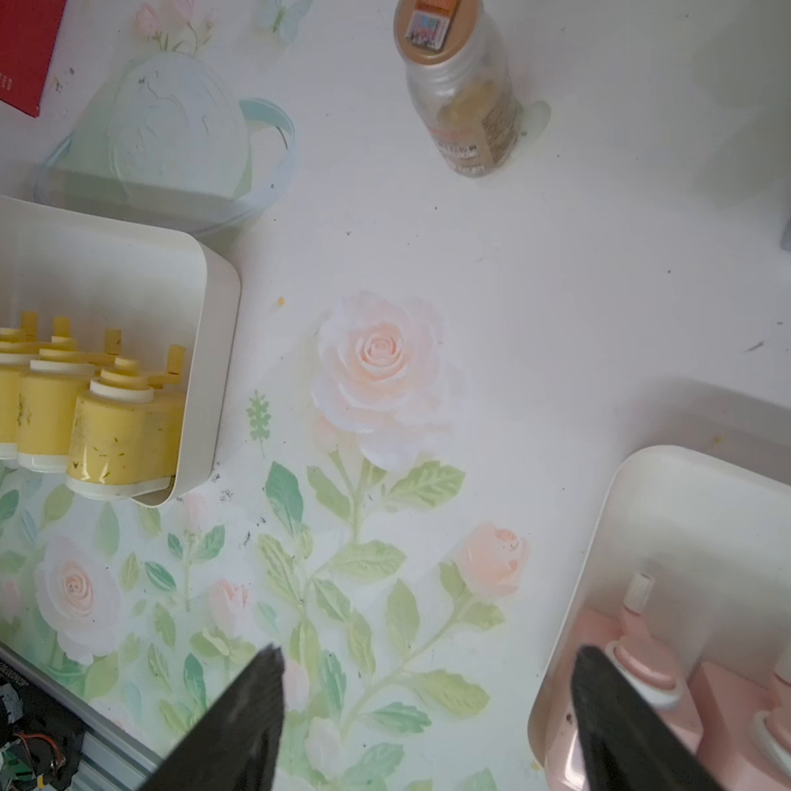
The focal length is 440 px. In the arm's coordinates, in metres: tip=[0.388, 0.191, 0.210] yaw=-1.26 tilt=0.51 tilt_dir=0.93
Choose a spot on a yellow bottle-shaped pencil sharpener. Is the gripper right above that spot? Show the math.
Yellow bottle-shaped pencil sharpener: pixel (129, 416)
Spot straight below the gripper: (527, 481)
Offset right in the image ~ -0.243 m
Offset up in the image ~ 0.038 m
Image right, in the arm's axes = (cos(yaw), sin(yaw)) = (cos(-1.26), sin(-1.26)) = (0.306, -0.952)
Image up, in the arm's axes = (-sin(yaw), cos(yaw)) = (0.952, 0.306)
Move = offset right * image right + offset up * image up = -0.243 * (0.306, -0.952) + 0.038 * (0.952, 0.306) = (-0.038, 0.243) m
Goal = tip + move = (0.388, 0.191) + (-0.038, 0.243) = (0.350, 0.434) m
Length of the move = sqrt((-0.038)**2 + 0.243**2) = 0.246 m
Lined up (within 0.02 m)? 0.246 >= 0.02, so no
